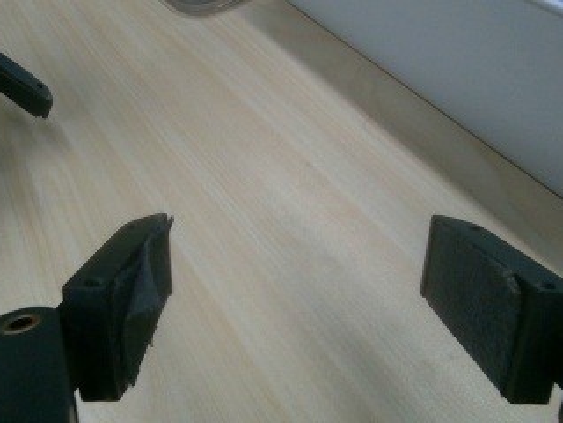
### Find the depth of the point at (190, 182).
The point at (190, 182) sits about 8.2 inches away.

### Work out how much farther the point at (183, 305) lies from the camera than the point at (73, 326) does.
Approximately 4.4 inches.

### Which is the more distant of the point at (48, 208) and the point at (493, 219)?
The more distant is the point at (48, 208).

